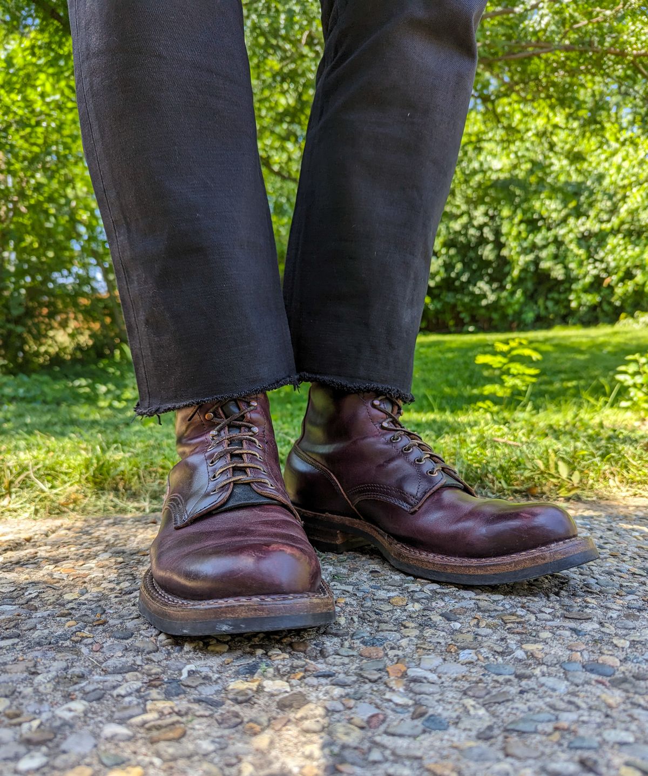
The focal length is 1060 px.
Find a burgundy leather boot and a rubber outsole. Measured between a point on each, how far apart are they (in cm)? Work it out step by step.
Burgundy leather boot: pixel (415, 501), depth: about 71.8 cm
Rubber outsole: pixel (445, 565), depth: about 69.6 cm
Difference across the image: about 4.4 cm
Depth difference = 71.8 - 69.6 = 2.2 cm
Total distance = sqrt(difference across the image^2 + depth difference^2) = sqrt(4.4^2 + 2.2^2) = 4.9 cm
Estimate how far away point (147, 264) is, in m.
0.67
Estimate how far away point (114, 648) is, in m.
0.61
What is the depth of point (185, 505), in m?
0.67
